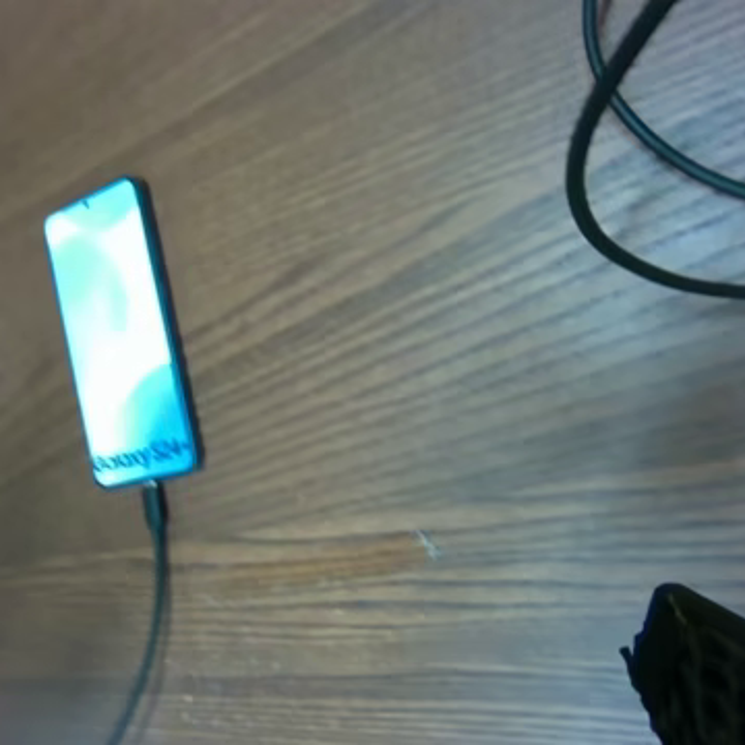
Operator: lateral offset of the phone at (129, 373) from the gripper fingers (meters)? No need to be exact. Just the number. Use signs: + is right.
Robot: -0.10
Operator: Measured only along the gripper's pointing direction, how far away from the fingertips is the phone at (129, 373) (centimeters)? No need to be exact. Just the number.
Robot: 25
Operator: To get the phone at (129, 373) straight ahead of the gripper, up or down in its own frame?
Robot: down
